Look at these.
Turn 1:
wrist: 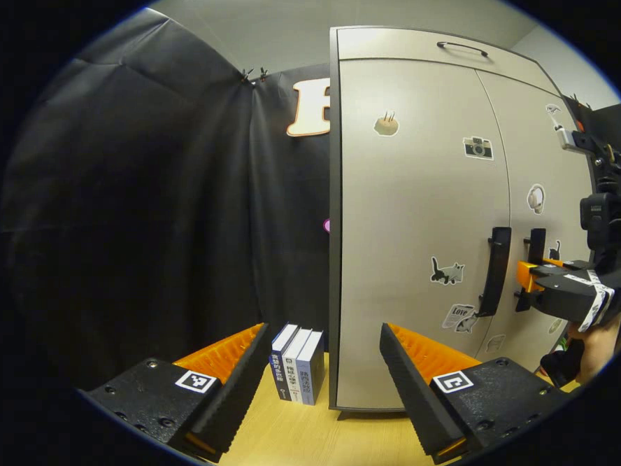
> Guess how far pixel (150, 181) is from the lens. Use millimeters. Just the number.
394
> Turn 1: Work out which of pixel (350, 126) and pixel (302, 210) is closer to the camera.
pixel (350, 126)
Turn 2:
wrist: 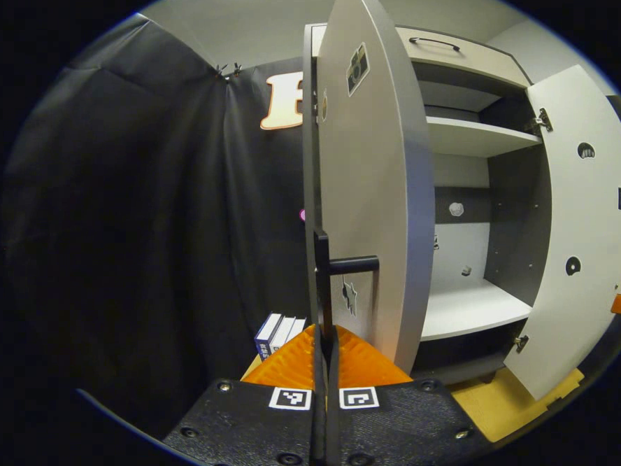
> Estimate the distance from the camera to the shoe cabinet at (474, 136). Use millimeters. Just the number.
328
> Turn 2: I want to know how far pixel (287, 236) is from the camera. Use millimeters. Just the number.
783
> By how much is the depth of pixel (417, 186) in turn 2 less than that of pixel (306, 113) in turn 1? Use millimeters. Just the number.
637
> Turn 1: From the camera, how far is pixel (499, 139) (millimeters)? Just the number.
217
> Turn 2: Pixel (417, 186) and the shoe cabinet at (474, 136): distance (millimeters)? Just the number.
423
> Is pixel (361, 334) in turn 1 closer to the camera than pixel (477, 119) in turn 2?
yes
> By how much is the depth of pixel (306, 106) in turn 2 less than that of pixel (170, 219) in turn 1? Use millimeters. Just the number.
164
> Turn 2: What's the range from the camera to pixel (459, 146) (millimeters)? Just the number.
417
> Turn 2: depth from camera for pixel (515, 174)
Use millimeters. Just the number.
373
